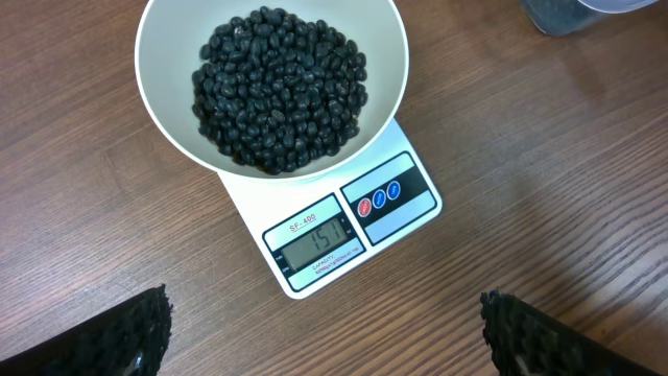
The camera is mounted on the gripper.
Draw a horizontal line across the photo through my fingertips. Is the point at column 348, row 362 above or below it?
Below
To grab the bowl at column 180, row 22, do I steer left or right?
Left
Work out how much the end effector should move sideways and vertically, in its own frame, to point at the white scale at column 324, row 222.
Left by 8mm / down by 74mm
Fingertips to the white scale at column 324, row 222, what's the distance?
Approximately 181mm
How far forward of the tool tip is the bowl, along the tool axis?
Approximately 187mm
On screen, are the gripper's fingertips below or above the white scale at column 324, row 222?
Below
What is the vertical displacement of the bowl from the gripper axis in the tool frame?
Up by 73mm
